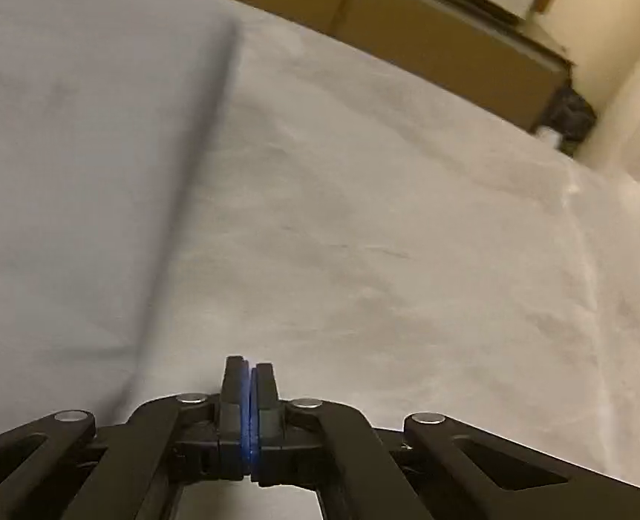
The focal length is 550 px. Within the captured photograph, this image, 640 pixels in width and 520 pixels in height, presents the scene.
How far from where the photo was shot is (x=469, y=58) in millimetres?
1257

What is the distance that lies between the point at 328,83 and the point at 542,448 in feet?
0.880

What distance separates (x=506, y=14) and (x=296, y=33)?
1.002 metres

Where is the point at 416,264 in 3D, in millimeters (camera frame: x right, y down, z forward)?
(46, 2, 263)

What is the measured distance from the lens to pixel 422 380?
212 mm

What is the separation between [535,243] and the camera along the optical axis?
32.0 centimetres

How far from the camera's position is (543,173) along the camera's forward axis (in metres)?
0.399

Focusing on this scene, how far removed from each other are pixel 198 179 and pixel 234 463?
179 millimetres

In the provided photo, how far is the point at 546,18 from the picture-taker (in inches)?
59.92

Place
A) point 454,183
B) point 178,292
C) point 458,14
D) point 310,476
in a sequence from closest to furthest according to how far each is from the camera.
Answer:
1. point 310,476
2. point 178,292
3. point 454,183
4. point 458,14

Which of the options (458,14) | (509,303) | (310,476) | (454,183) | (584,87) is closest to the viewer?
(310,476)

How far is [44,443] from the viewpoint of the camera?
0.249 feet

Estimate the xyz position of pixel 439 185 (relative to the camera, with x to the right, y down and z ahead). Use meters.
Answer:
(0.071, -0.044, 0.325)

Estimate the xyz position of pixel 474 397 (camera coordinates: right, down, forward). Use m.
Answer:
(0.064, 0.055, 0.216)

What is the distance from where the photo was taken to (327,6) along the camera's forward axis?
3.985ft

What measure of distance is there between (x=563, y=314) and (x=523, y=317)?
0.113 ft

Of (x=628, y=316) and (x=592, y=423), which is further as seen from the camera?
(x=628, y=316)

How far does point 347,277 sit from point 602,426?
14.3 cm

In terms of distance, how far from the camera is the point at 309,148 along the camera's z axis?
30.0 centimetres

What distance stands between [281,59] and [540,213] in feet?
0.676

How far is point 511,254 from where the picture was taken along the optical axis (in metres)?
0.301

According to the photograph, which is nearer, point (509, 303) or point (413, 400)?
point (413, 400)

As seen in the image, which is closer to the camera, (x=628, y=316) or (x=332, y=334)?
(x=332, y=334)
